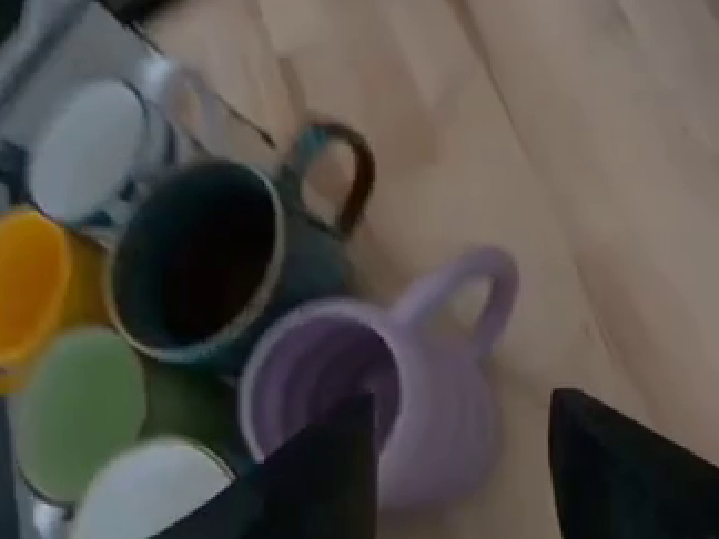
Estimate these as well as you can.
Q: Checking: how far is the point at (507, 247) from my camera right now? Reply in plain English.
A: I'd say 43.1 cm.
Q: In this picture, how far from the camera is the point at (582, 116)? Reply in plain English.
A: I'd estimate 43.6 cm.
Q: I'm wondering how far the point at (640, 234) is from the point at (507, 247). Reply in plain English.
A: Best guess: 7.7 cm.
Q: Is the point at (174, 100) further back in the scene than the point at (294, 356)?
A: Yes
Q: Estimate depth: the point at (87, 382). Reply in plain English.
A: It's 35.1 cm away.
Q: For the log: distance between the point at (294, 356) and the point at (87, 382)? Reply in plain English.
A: About 11.1 cm apart.
